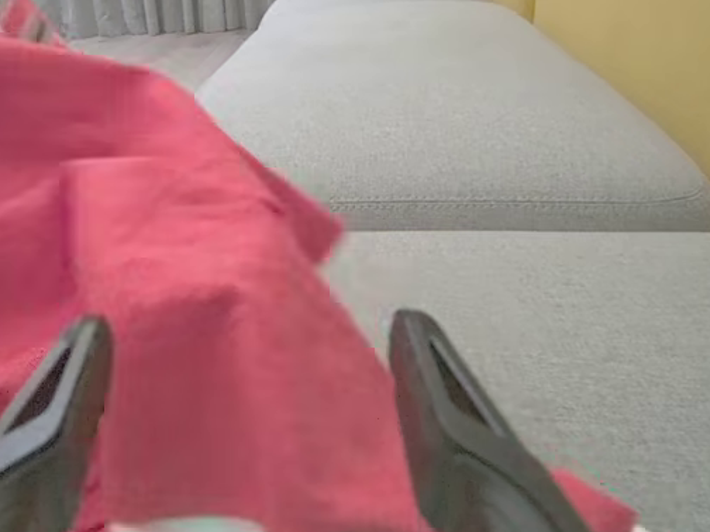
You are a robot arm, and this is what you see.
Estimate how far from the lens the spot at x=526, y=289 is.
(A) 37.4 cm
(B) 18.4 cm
A
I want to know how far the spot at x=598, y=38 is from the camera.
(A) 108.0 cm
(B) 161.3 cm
A
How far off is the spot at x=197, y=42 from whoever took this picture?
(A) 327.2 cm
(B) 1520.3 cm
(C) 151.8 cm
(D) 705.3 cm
A
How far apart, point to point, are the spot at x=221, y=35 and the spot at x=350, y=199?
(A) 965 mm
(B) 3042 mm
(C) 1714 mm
B
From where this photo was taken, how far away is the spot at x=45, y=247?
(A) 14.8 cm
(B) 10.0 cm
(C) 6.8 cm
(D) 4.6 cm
A
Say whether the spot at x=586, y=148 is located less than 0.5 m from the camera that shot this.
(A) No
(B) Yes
A
